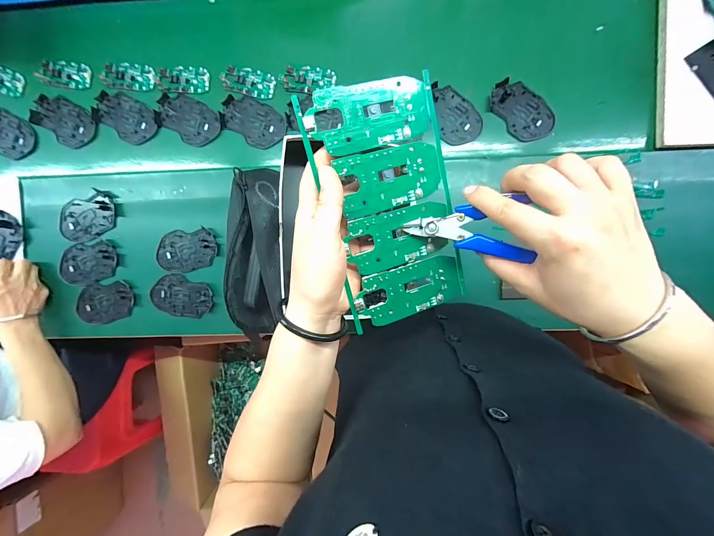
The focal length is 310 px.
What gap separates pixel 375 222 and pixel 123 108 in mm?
581

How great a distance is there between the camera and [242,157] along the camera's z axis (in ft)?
1.787

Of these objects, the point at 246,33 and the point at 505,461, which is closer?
the point at 505,461

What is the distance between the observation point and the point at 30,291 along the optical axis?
539 millimetres

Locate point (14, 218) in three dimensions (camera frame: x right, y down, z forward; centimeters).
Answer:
(-62.7, -9.1, 56.1)

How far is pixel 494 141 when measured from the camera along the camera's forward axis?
51.5cm

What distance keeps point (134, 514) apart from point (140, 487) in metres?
0.124

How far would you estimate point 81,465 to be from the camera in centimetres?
78.9

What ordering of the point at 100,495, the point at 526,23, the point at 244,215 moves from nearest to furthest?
the point at 244,215 < the point at 526,23 < the point at 100,495

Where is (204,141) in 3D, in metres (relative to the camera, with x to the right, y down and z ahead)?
(-0.272, -0.226, 0.549)

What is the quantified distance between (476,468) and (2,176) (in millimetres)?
852

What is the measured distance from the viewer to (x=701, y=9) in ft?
1.531

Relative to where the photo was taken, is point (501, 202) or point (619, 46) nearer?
point (501, 202)

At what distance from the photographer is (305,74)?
1.720ft

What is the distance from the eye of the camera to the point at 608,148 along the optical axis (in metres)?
0.505

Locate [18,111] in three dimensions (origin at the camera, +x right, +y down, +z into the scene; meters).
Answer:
(-0.611, -0.282, 0.554)

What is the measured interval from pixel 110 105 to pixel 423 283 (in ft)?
2.121

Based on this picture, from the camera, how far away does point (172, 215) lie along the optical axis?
0.558m

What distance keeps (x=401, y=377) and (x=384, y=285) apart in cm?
7.7

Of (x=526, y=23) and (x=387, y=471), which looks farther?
(x=526, y=23)

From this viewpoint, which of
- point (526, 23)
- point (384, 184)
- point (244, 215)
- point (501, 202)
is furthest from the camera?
point (526, 23)

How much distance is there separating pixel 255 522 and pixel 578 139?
66.2cm

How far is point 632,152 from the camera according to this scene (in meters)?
0.493
